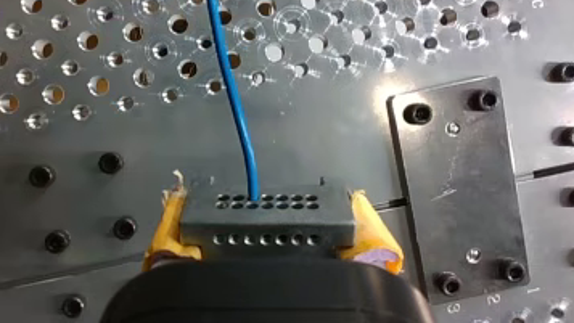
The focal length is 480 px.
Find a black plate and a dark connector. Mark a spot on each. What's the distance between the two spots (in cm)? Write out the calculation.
Black plate: at (462, 185), depth ≈ 22.4 cm
Dark connector: at (270, 208), depth ≈ 11.5 cm
Offset across the image ≈ 9.1 cm
Depth offset = 22.4 − 11.5 = 10.9 cm
Straight-line distance = √(offset across the image² + depth offset²) = √(9.1² + 10.9²) = 14.2 cm
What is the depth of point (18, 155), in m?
0.22
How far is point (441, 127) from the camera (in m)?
0.22
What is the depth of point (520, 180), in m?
0.23
